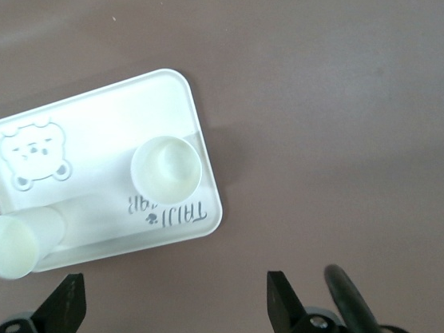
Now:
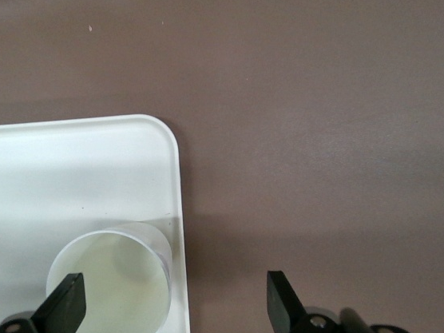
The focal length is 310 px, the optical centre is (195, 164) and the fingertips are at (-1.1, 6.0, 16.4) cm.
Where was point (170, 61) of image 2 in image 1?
[172, 28]
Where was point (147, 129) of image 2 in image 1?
[166, 78]
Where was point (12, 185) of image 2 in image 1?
[87, 135]
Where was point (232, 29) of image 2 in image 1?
out of view
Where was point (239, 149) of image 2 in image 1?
[230, 79]
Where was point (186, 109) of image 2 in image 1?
[190, 59]
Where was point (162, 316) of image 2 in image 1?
[197, 185]
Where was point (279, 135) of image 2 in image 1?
[256, 63]
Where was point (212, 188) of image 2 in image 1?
[217, 108]
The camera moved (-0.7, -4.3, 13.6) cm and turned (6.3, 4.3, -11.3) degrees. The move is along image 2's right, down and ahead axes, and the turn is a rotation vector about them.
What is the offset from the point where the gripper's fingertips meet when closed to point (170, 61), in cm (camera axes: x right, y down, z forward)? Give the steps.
Match in image 1: (172, 28)
Lens distortion: small
Without the rotation = (172, 28) rotated by (-6.3, -4.3, 11.3) degrees = (173, 62)
Parallax in x = 173 − 170 = 3 px, too small to triangulate
Estimated depth ≈ 26.7 cm
Right of the camera = (x − centre x) × depth / focal length = (170 − 195) × 26.7 / 310 = -2.2 cm
Down from the camera = (y − centre y) × depth / focal length = (61 − 164) × 26.7 / 310 = -8.9 cm
From the fingertips = (right, down, depth) − fingertips = (-2.2, -8.9, 26.7) − (-1.1, 6.0, 16.4) = (-1.1, -14.9, 10.3) cm
Would closing now pinch that exact spot? no
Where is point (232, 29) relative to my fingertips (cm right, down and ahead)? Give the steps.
Match in image 1: out of view, so can't triangulate
Estimated depth ≈ 26.4 cm
Right of the camera = (x − centre x) × depth / focal length = (232 − 195) × 26.4 / 310 = 3.2 cm
Down from the camera = (y − centre y) × depth / focal length = (29 − 164) × 26.4 / 310 = -11.5 cm
From the fingertips = (right, down, depth) − fingertips = (3.2, -11.5, 26.4) − (-1.1, 6.0, 16.4) = (4.3, -17.5, 10.0) cm
Would closing now pinch that exact spot? no
